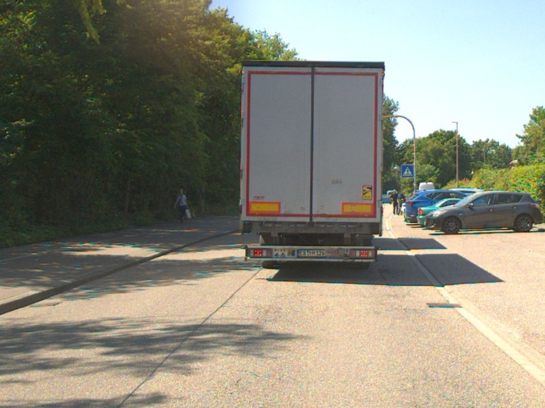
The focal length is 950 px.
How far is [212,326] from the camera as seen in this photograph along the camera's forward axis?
11.1m

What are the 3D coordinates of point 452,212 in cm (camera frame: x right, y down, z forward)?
(654, 32, 3427)

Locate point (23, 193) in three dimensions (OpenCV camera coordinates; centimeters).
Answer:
(-833, -32, 3293)

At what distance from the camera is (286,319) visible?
1174cm

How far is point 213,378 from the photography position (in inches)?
309

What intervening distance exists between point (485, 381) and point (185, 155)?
3926 centimetres

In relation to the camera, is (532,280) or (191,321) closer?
(191,321)

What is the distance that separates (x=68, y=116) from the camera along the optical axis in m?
31.5

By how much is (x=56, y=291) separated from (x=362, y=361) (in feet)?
29.5

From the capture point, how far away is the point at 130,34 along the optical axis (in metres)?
34.5

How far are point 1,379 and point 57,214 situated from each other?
88.5 feet

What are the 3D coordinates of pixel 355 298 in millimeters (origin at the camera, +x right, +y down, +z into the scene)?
(1278, 1384, 14488)

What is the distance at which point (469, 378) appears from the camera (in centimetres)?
796

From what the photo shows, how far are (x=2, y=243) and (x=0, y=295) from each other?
34.6 feet

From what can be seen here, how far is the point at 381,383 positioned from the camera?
305 inches

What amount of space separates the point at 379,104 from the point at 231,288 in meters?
4.00

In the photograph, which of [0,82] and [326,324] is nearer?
[326,324]

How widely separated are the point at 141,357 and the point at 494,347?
364 cm

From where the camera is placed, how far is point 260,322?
1135 centimetres

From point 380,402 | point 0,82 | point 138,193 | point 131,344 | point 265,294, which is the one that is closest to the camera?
point 380,402

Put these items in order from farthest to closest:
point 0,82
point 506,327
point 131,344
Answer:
point 0,82
point 506,327
point 131,344

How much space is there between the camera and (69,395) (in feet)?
24.2

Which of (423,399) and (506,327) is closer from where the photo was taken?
(423,399)
